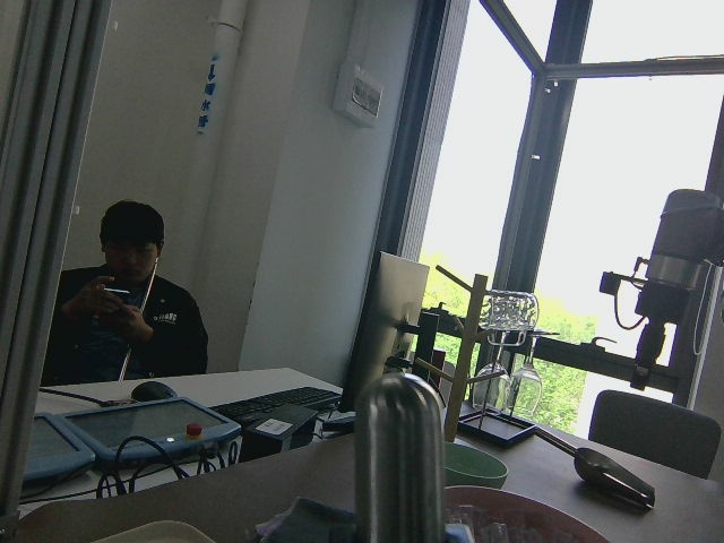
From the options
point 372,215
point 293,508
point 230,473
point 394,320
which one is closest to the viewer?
point 293,508

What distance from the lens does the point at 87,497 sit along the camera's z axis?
74.2cm

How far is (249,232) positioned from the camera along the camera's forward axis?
245.7 cm

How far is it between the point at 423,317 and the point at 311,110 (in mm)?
1645

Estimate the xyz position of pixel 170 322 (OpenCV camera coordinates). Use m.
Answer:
(-0.656, 0.165, 1.795)

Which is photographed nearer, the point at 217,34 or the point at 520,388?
the point at 520,388

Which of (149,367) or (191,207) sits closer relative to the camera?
(149,367)

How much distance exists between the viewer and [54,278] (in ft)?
1.587

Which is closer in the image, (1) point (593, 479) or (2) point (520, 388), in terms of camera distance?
(1) point (593, 479)

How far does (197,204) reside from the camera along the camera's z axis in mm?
2516

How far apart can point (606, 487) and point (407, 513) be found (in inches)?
38.46

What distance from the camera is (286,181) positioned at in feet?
8.167

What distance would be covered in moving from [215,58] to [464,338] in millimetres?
2084

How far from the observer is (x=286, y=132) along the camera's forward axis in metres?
2.427

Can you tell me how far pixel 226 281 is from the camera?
98.09 inches

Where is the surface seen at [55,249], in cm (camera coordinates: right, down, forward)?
(-28.0, -2.3, 48.0)

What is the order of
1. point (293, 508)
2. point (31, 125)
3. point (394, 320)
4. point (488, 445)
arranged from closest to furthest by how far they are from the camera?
point (31, 125) → point (293, 508) → point (488, 445) → point (394, 320)

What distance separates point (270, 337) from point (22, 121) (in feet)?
7.246

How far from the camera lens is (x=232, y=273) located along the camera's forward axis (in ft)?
8.144

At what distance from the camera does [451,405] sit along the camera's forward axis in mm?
966

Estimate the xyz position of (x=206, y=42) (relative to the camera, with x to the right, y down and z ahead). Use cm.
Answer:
(-74.3, -110.5, 250.1)

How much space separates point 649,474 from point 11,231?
120.5cm

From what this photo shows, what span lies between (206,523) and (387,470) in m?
0.549
